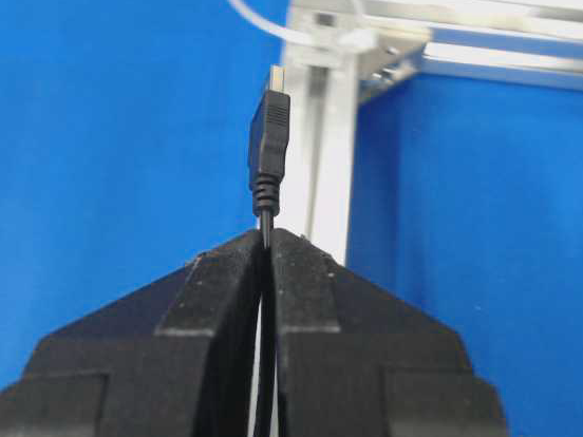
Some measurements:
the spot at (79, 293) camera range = 237 millimeters
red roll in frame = nope
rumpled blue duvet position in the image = not in this picture
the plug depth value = 166 millimeters
